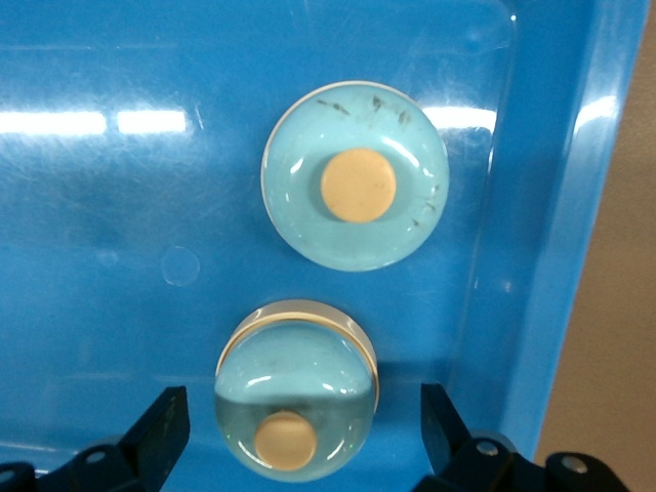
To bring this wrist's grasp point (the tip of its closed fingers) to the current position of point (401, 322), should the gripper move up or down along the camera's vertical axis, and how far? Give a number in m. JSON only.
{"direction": "up", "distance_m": 0.030}

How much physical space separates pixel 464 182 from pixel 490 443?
0.086 metres

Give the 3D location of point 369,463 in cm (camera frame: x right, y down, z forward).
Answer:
(1.7, 9.5, 17.2)

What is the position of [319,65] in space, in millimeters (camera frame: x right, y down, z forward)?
(-4, -64, 138)

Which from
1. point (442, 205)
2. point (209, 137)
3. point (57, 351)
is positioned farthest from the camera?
point (57, 351)

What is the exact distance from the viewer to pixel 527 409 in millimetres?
133

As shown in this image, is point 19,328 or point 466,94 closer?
point 466,94

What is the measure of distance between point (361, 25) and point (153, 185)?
9.5 centimetres

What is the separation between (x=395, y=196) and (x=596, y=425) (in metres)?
0.144

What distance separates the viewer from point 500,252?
0.453ft

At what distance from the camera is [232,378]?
0.132m

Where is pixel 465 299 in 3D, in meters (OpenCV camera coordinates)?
(0.053, 0.020, 0.154)

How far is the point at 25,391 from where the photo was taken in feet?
0.558

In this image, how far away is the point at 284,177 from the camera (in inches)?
4.47

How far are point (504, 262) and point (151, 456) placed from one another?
129 millimetres

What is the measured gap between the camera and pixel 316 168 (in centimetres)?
10.8

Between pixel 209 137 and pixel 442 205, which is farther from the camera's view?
pixel 209 137

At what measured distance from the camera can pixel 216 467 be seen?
0.576 feet

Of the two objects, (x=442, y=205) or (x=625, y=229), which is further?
(x=625, y=229)

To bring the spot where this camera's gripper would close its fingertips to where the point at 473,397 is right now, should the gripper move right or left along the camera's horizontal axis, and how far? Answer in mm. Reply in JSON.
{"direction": "right", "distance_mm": 65}

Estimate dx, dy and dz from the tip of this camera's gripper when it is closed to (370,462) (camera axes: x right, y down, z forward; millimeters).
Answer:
(28, 34, 9)

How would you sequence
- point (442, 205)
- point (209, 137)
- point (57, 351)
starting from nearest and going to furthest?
1. point (442, 205)
2. point (209, 137)
3. point (57, 351)

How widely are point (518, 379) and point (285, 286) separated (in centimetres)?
8.9

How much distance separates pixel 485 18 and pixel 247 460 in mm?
169

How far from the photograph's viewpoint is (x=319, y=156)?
0.354ft

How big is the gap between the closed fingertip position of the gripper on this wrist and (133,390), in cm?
7.3

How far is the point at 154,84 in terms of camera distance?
0.463 feet
